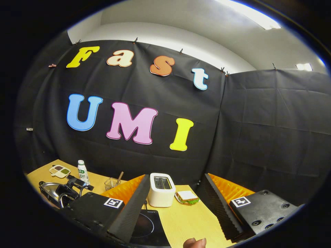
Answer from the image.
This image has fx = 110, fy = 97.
additional distance point x=166, y=56 beyond point x=142, y=165 - 138 millimetres
point x=126, y=75 depth - 843 millimetres
farther-by point x=221, y=91 vs point x=106, y=102 - 341 millimetres
